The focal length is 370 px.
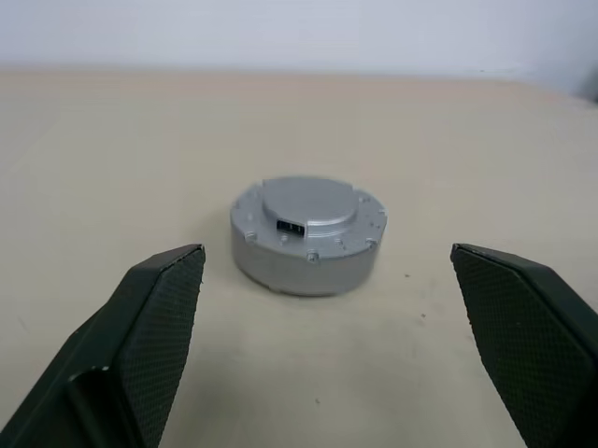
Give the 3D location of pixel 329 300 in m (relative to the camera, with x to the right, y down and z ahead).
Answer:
(0.015, 0.037, 0.182)

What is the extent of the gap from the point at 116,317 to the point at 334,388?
0.272ft

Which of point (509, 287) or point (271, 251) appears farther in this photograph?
point (271, 251)

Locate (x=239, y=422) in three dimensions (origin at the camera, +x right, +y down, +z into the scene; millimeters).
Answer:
(-17, 56, 103)

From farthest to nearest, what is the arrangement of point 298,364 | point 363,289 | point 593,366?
point 363,289 > point 298,364 > point 593,366

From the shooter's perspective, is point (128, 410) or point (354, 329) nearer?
point (128, 410)

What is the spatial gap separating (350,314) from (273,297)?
0.04 m

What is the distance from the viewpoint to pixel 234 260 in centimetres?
20.3

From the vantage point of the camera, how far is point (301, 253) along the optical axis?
0.554ft

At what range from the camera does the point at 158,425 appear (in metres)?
0.07

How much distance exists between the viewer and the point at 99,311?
0.213ft

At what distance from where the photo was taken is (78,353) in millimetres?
58

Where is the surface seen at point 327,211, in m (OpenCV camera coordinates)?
(0.015, -0.007, 0.187)

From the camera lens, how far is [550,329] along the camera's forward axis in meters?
0.06

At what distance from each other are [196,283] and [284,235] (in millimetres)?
87

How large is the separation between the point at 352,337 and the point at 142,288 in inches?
4.32

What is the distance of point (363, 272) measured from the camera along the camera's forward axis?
18.5 centimetres

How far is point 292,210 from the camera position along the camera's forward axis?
0.18 metres

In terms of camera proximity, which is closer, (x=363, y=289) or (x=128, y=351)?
(x=128, y=351)

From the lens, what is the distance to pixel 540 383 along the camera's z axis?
0.217 feet

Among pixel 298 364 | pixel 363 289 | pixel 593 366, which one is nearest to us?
pixel 593 366

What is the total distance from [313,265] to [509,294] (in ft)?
0.33
